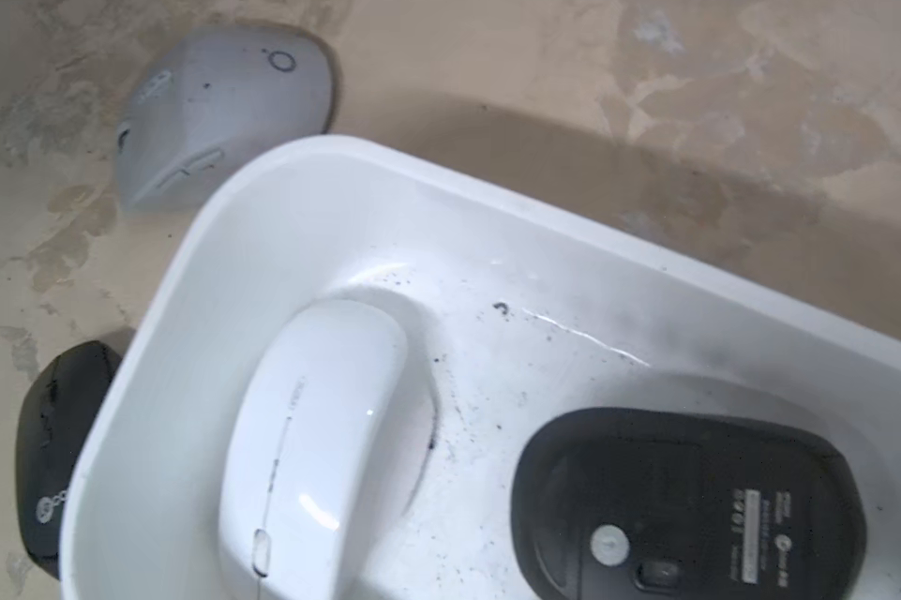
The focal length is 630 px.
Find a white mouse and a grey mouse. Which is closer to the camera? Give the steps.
White mouse: at (336, 410), depth ≈ 21.3 cm
Grey mouse: at (235, 93), depth ≈ 25.5 cm
Compare the depths: 21.3 < 25.5
Closer to the camera: white mouse
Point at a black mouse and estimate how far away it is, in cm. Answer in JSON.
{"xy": [61, 406], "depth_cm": 25.9}
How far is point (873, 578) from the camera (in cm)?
18.8
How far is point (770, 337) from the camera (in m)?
0.162
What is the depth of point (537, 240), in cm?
17.9
